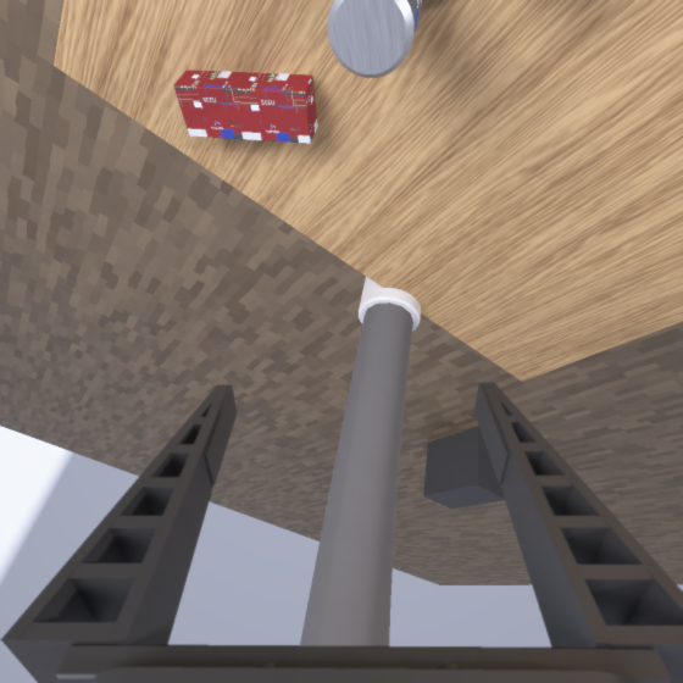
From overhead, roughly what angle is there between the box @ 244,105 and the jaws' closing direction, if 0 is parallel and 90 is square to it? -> 1°
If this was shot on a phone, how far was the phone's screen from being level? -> 55°
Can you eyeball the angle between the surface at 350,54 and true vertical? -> 90°
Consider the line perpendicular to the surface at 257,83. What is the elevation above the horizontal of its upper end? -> 1°
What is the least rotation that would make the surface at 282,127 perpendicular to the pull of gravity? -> 0°
